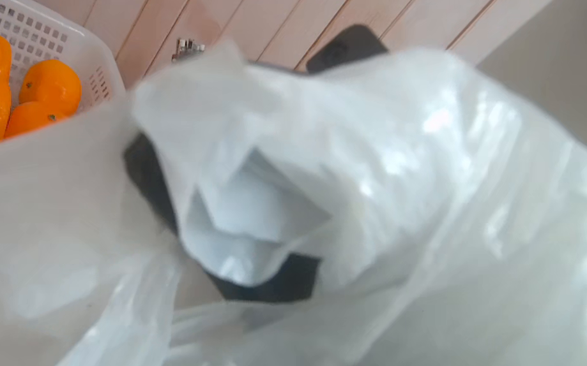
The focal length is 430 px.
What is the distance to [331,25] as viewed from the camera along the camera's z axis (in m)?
0.604

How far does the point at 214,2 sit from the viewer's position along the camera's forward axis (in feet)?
1.993

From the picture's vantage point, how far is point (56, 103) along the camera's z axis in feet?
1.417

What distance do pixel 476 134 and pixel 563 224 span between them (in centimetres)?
1.8

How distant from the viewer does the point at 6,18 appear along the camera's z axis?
1.434ft

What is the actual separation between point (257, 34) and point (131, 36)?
19.8 cm

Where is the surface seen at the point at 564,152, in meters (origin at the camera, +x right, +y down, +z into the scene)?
(0.036, -0.004, 0.068)

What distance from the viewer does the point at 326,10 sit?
1.965ft

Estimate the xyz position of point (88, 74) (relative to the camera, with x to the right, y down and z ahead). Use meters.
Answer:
(-0.255, -0.126, 0.493)

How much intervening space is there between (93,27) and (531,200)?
0.706 m

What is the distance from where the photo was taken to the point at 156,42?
0.632m

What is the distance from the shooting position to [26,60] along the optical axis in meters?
0.466

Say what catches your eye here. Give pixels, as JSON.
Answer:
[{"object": "white bag", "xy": [7, 324]}]

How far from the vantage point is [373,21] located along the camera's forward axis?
599mm
